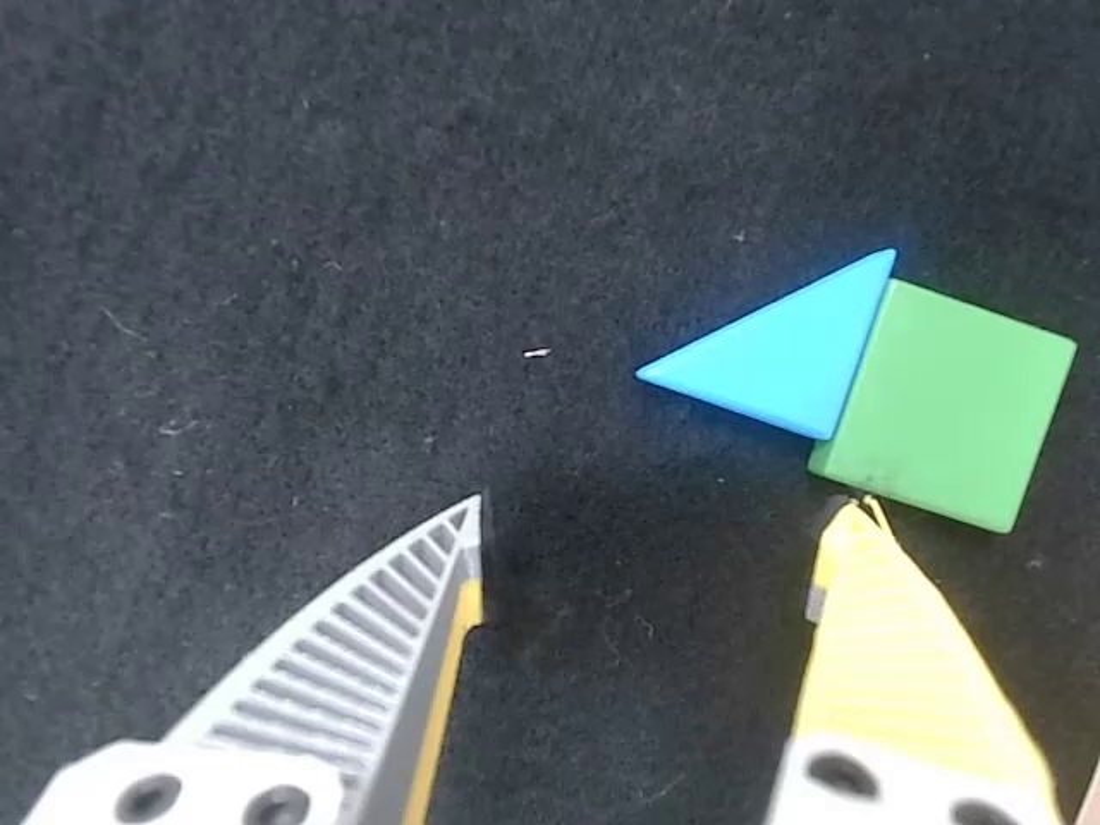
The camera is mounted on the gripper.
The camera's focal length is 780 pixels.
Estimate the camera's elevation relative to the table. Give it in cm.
approx. 13.4 cm
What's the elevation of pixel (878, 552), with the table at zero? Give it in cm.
approx. 2.4 cm
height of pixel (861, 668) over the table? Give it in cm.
approx. 4.7 cm
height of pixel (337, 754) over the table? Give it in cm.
approx. 5.7 cm
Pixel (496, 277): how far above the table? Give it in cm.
approx. 0.0 cm
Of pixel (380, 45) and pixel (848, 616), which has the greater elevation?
pixel (848, 616)
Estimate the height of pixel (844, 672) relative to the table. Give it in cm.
approx. 4.7 cm
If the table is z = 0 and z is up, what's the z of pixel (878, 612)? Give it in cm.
approx. 3.7 cm
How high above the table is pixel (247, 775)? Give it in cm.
approx. 6.4 cm
